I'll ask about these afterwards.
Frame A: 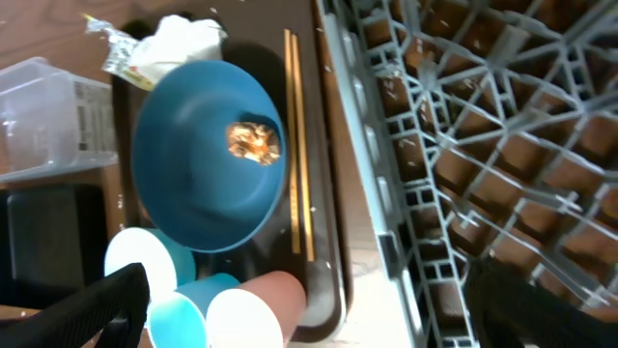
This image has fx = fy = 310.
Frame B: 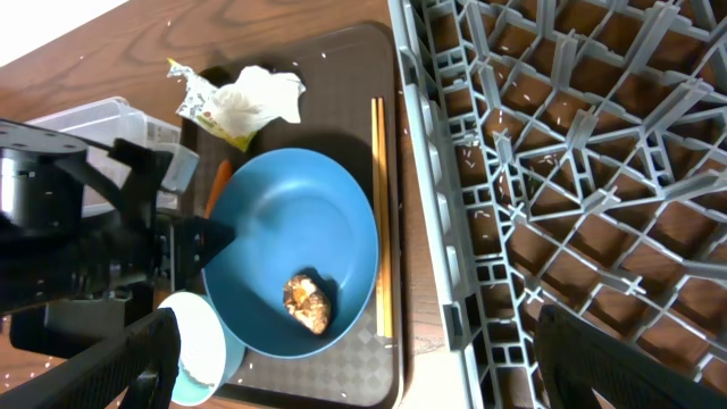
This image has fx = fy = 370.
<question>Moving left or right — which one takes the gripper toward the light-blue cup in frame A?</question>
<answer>left</answer>
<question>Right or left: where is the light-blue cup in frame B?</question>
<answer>left</answer>
